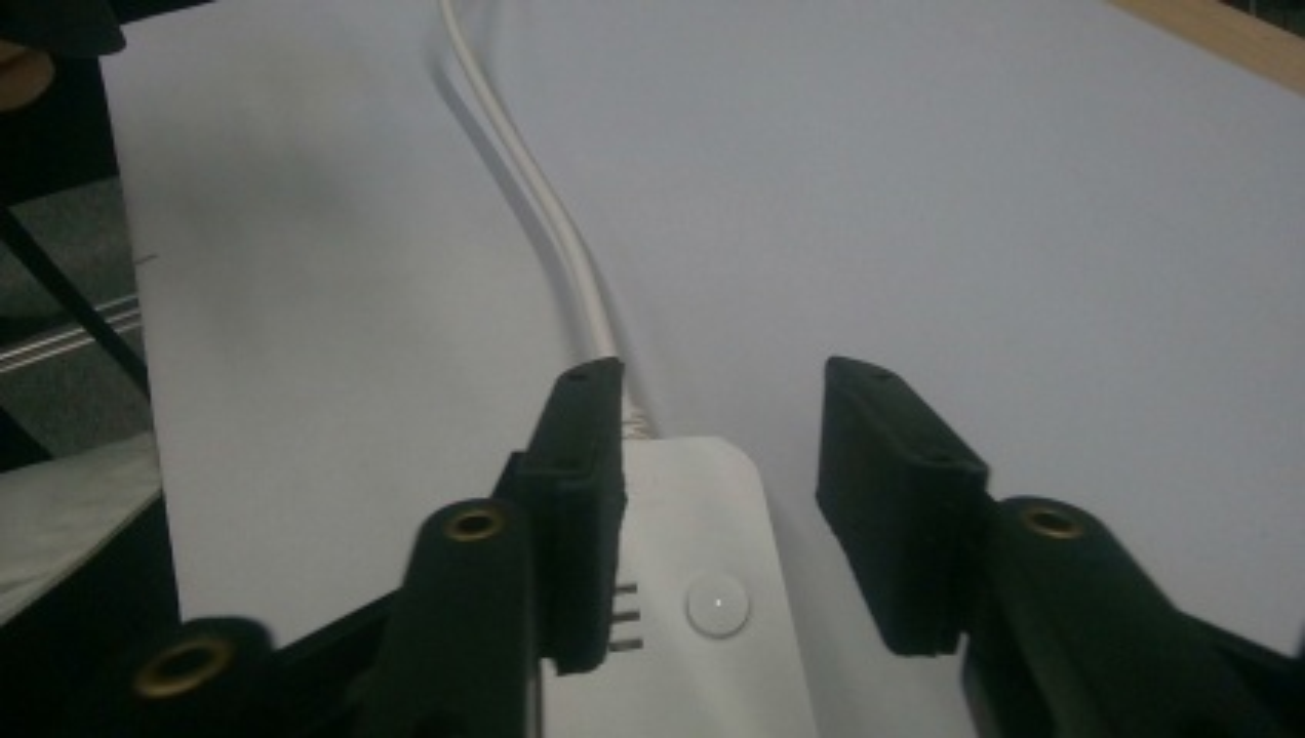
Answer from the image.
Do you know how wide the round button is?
1.4 centimeters
